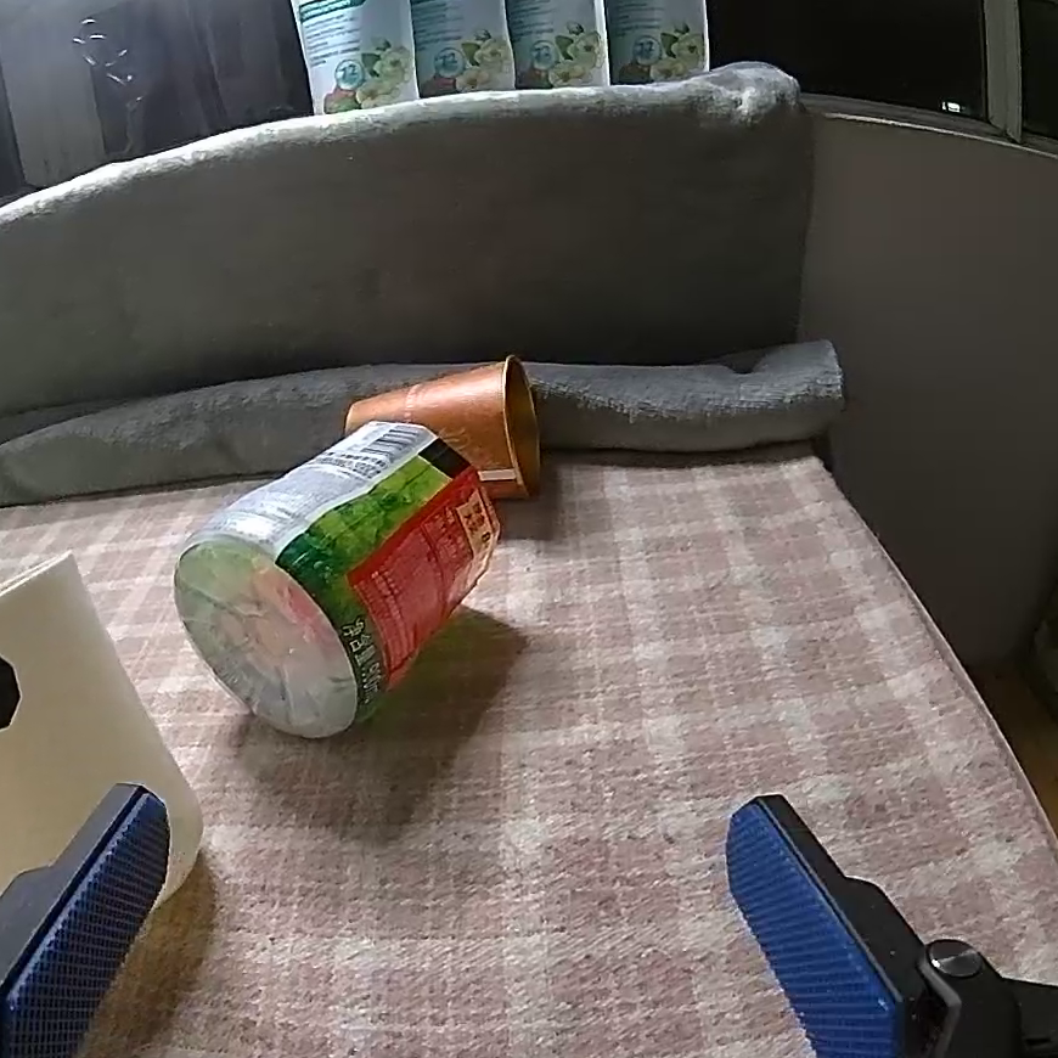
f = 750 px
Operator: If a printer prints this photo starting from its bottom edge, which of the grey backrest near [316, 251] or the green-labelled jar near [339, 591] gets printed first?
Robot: The green-labelled jar
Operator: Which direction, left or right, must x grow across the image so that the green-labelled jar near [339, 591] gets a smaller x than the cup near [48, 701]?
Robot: Left
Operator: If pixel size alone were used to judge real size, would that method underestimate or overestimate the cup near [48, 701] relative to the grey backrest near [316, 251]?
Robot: Overestimate
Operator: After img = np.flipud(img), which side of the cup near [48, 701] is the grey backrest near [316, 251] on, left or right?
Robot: Right
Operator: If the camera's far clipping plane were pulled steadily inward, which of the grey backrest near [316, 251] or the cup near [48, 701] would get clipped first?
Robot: The grey backrest
